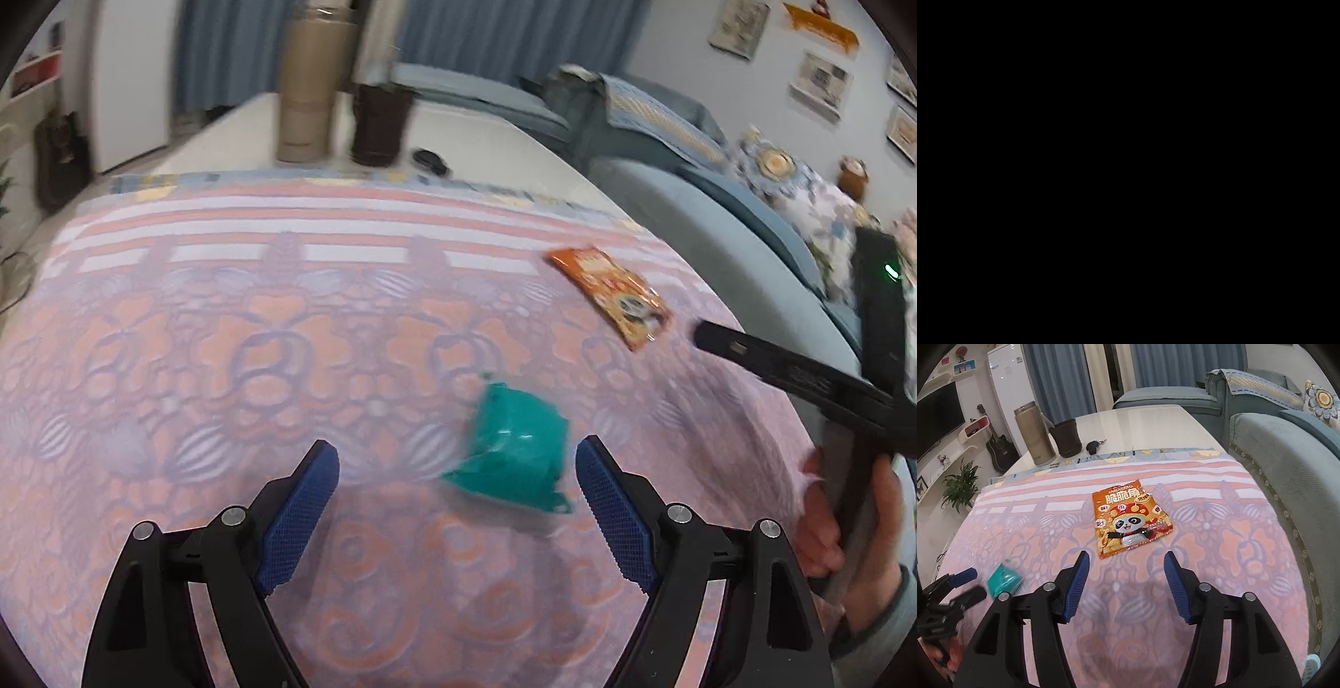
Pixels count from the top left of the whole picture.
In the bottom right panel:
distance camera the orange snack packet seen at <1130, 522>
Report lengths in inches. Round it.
About 8 inches.
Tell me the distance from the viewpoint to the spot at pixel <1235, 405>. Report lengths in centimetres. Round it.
About 61 centimetres.
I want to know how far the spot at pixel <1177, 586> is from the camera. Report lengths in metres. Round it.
About 0.09 metres.
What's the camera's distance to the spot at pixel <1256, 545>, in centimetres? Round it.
About 14 centimetres.
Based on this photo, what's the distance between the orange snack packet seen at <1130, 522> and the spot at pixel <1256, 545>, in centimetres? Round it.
About 16 centimetres.
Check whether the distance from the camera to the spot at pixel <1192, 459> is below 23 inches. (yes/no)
Yes.
